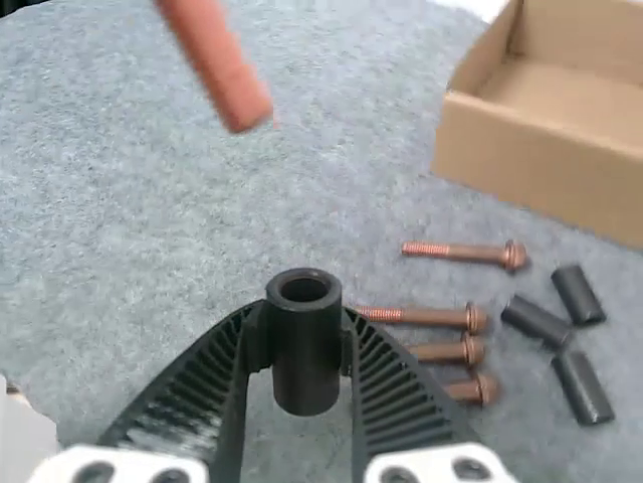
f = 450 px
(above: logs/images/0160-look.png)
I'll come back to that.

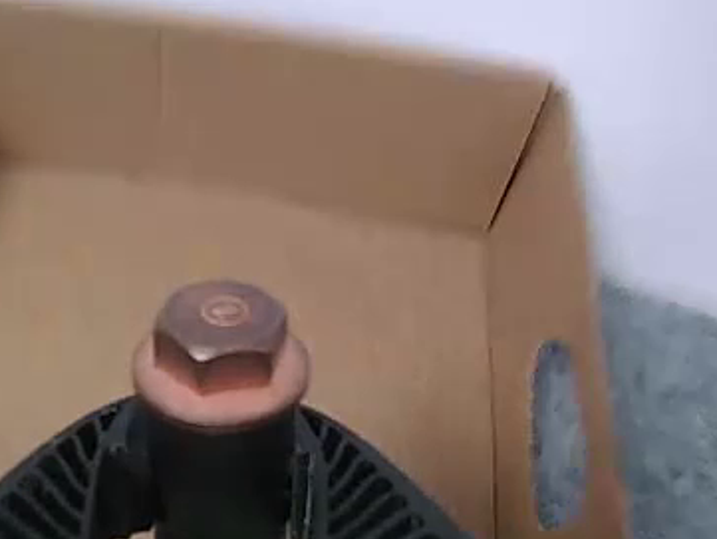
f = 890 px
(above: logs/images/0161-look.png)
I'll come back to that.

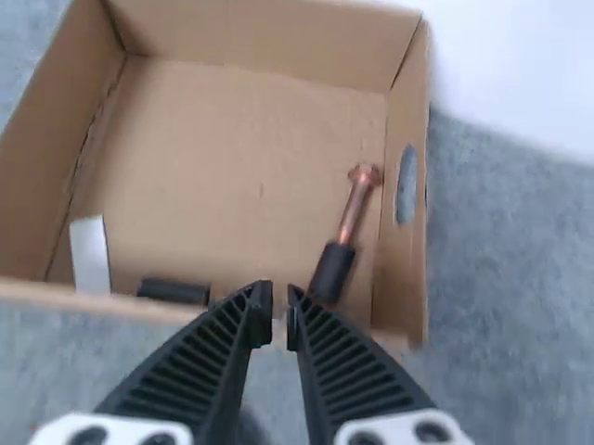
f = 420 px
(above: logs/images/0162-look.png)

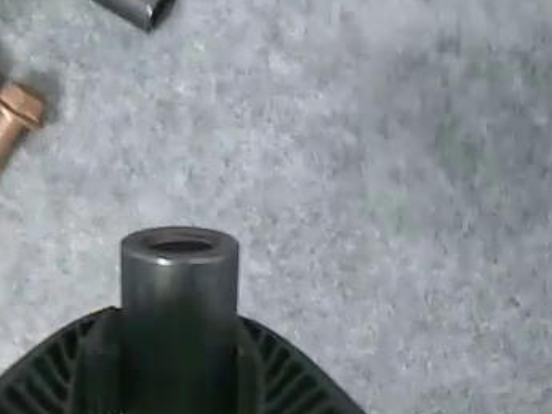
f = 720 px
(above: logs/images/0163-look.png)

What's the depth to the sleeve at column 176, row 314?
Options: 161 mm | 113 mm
113 mm
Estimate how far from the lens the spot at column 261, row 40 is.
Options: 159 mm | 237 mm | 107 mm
237 mm
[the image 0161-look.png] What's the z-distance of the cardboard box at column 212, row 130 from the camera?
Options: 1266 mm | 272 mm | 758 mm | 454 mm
272 mm
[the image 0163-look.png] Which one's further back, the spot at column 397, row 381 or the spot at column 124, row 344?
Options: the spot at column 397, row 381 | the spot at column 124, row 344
the spot at column 397, row 381
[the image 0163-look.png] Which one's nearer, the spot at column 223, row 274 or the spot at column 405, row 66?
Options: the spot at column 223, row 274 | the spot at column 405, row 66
the spot at column 223, row 274
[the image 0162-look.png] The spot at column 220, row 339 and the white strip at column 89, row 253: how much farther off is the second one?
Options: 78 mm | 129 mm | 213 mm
129 mm
